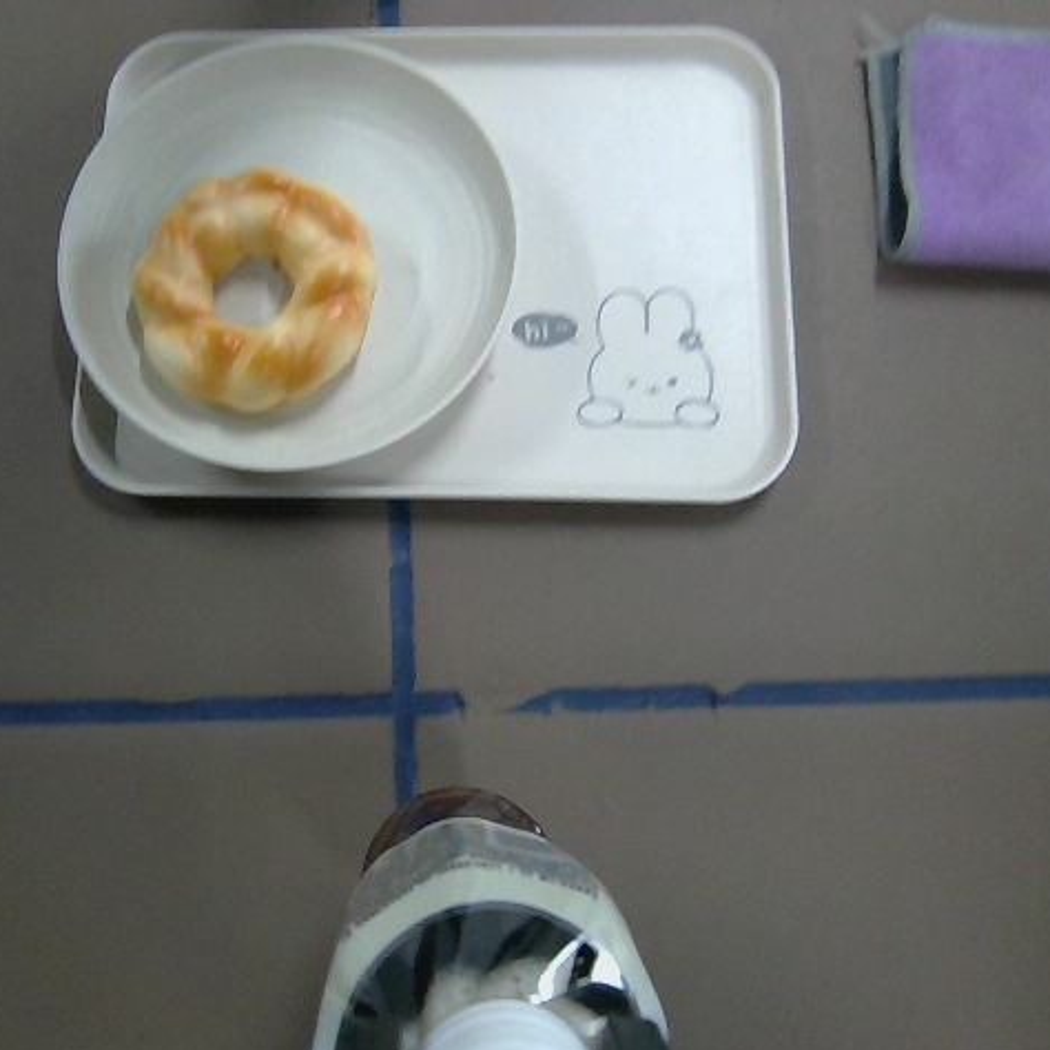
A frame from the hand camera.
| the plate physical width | 19.6 centimeters. |
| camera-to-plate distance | 47.2 centimeters. |
